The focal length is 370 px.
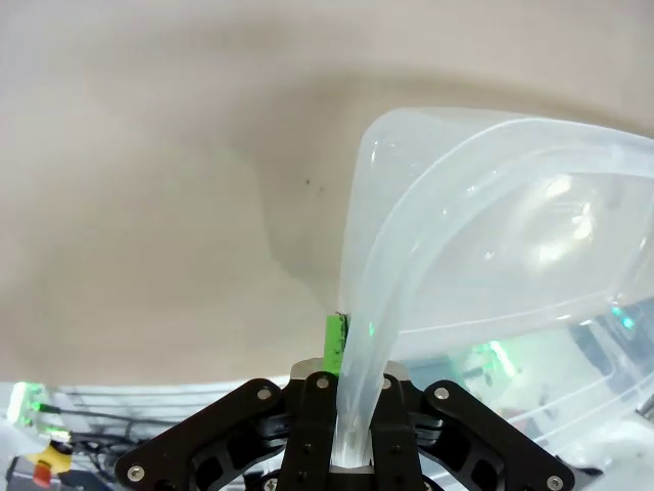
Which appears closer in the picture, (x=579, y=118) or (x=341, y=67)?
(x=341, y=67)

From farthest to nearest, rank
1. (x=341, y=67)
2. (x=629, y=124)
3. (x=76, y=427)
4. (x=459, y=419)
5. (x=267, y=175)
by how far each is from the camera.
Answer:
(x=76, y=427) > (x=629, y=124) > (x=267, y=175) > (x=341, y=67) > (x=459, y=419)

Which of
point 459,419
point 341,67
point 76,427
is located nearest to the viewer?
point 459,419

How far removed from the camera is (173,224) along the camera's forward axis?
18.4cm

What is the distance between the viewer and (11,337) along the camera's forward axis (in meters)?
0.199

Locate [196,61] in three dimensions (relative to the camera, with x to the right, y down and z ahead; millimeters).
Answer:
(-57, -83, 142)

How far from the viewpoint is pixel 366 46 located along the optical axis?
0.153 m

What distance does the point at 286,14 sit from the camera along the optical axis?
5.42 inches

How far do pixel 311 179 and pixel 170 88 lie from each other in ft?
0.273

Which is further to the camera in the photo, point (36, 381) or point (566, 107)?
point (36, 381)

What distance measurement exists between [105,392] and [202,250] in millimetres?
403

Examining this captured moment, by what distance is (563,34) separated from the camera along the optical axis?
0.160 metres

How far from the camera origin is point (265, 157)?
0.175 m

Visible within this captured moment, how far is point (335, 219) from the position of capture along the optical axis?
203 mm

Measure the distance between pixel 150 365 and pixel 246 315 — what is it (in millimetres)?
88

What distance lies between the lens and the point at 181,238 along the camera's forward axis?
0.622ft

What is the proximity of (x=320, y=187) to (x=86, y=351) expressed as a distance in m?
0.201

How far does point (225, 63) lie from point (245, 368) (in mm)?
204

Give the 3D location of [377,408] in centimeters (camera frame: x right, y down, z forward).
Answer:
(1.4, 4.4, 9.7)

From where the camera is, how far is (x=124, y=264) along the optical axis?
19.0cm

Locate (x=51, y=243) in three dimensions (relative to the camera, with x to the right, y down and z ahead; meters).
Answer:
(-0.158, -0.004, 0.172)

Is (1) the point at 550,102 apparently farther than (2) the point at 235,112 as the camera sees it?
Yes

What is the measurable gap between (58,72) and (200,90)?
73 millimetres
